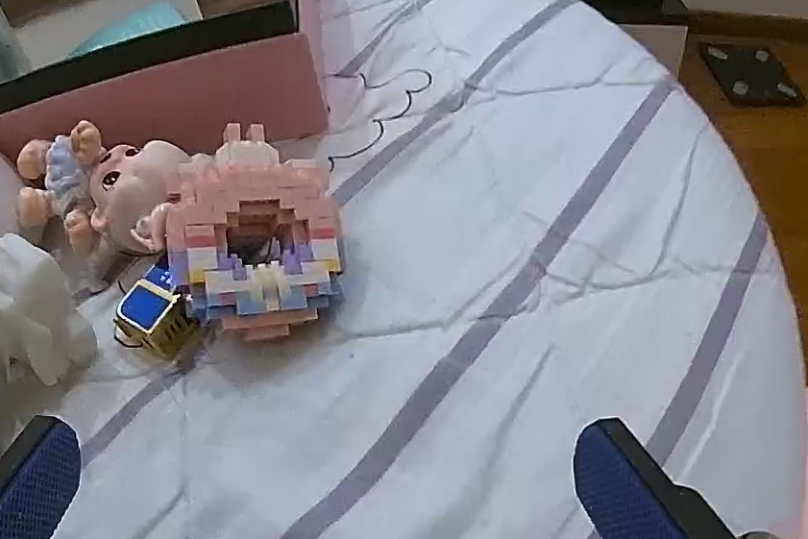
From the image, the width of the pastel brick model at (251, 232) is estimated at 0.051 m.
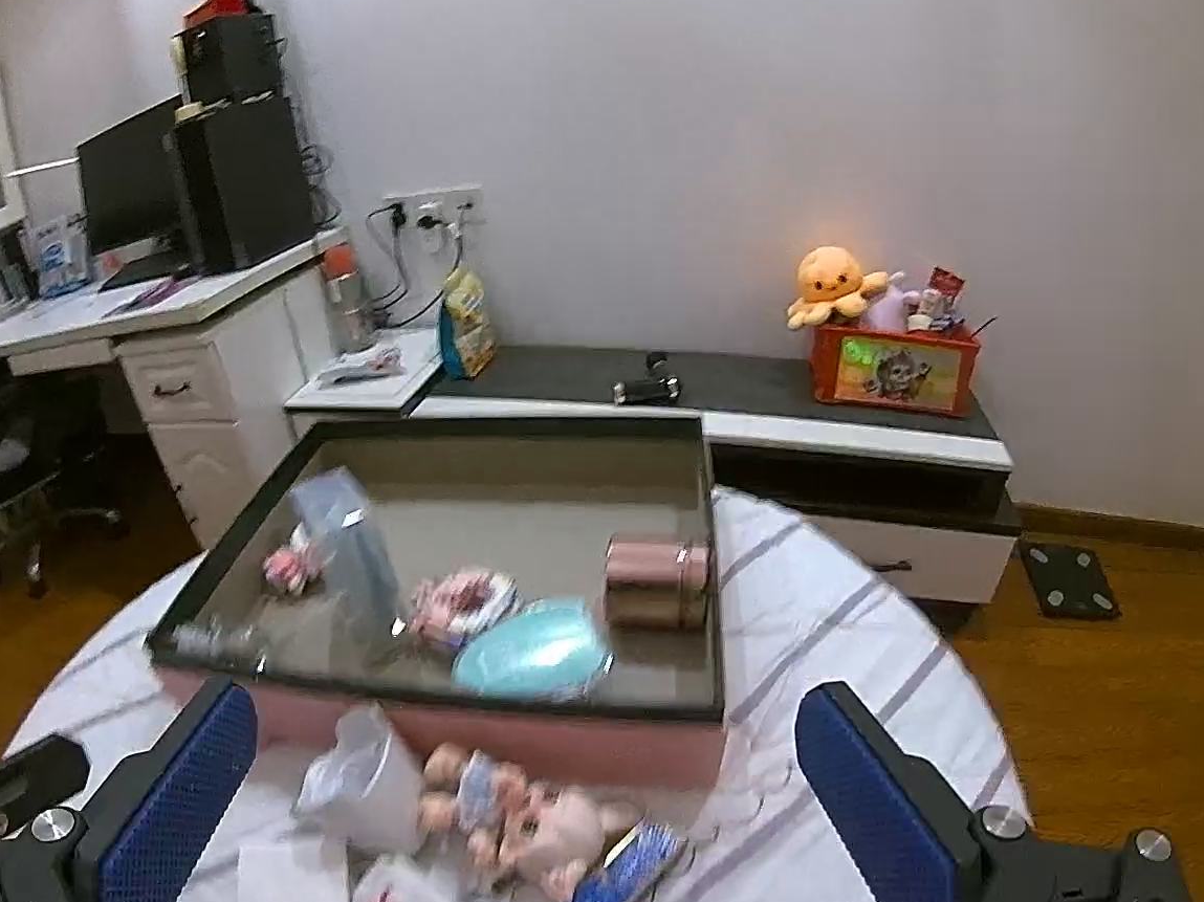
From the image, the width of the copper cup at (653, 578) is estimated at 0.052 m.
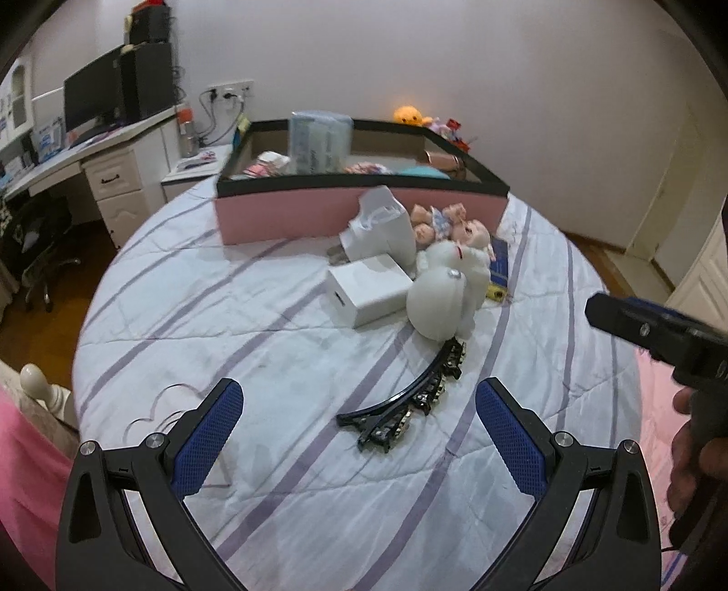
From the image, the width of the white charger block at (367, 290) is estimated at 0.053 m.
